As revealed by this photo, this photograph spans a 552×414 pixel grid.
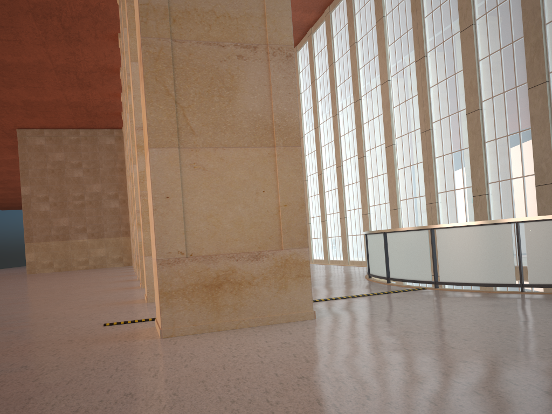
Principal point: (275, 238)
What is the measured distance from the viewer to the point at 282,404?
15.6ft

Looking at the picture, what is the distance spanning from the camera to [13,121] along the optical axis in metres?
53.4

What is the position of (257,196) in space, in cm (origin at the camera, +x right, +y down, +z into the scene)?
(-36, -83, 945)

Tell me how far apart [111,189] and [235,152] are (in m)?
54.4

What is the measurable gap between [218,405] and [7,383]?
3.33m

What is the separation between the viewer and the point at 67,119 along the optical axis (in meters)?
54.5

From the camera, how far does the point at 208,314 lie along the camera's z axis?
906cm

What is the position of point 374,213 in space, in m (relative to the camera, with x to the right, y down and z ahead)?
(5.92, -1.50, 28.54)

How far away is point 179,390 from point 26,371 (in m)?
2.95

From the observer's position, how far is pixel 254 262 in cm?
935

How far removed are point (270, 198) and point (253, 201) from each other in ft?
1.16

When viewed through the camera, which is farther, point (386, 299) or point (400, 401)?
point (386, 299)

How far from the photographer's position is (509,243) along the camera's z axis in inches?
448

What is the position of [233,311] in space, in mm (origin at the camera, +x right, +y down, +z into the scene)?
(-827, 1409, 9200)

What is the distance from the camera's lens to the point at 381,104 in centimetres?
2702

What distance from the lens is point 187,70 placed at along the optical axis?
9.11 metres

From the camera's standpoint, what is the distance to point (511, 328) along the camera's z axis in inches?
295

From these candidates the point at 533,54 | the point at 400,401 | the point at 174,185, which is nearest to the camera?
the point at 400,401

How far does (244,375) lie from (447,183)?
61.0 feet

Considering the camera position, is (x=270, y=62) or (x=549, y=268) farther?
(x=549, y=268)

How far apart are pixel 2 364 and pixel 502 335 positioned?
7715mm

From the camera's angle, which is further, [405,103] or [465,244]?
[405,103]

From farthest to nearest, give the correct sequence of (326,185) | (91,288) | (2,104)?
1. (2,104)
2. (326,185)
3. (91,288)
